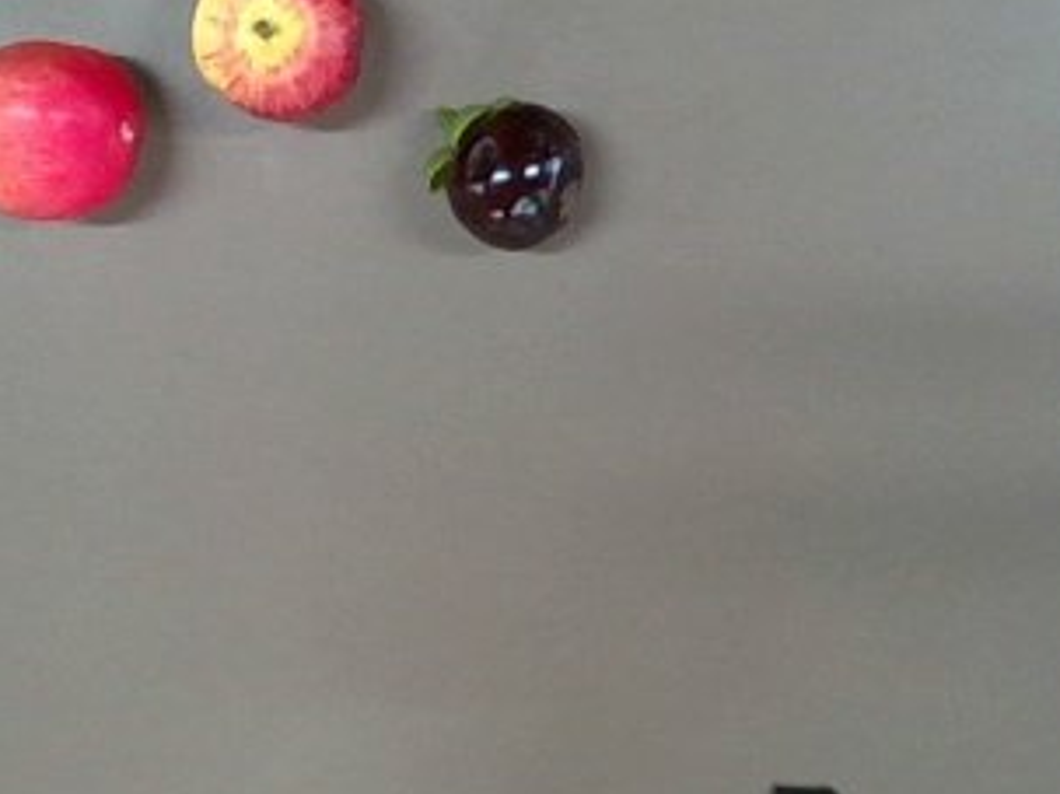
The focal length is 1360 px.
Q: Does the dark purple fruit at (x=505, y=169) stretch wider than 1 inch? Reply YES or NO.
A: YES
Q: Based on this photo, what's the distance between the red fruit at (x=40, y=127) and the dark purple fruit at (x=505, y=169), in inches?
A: 7.4 inches
